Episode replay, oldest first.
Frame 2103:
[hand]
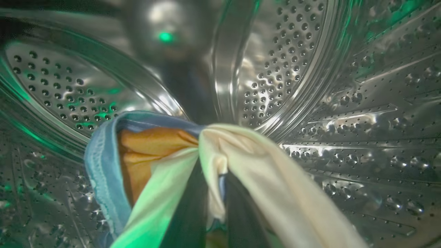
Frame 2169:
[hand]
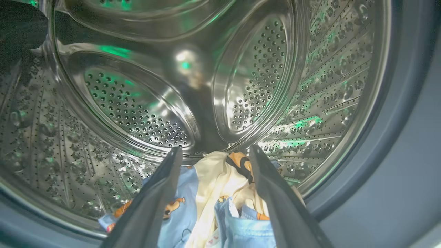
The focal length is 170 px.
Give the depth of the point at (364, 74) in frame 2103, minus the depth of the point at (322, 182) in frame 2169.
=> 41 mm
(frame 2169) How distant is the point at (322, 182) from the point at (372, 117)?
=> Around 77 mm
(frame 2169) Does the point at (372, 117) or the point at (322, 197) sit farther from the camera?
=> The point at (322, 197)
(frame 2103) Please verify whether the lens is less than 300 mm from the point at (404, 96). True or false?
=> True
